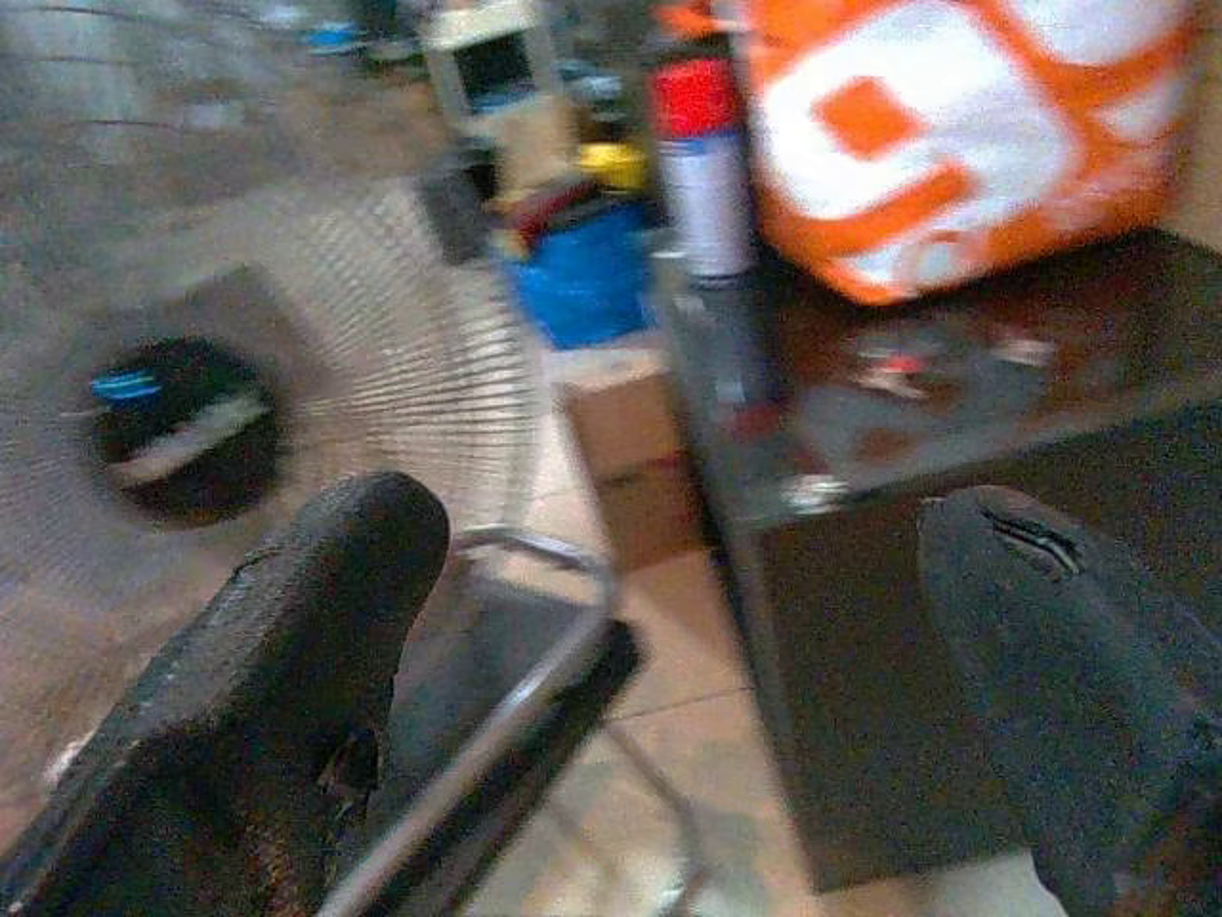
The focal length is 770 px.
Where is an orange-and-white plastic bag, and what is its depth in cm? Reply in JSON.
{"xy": [944, 142], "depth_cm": 60.8}
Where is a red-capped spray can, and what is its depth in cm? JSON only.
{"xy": [711, 161], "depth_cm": 73.7}
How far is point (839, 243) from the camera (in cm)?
66.7
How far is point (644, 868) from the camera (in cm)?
92.1
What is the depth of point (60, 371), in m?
0.40
